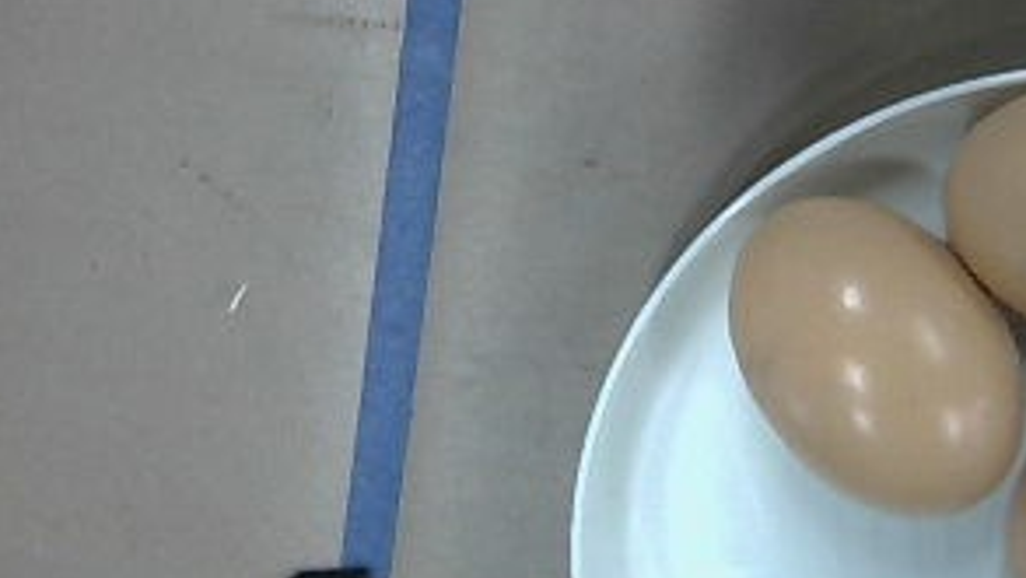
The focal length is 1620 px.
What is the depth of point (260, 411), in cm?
31.1
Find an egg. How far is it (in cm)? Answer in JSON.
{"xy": [873, 348], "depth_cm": 25.3}
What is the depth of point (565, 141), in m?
0.293
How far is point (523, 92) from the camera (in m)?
0.292
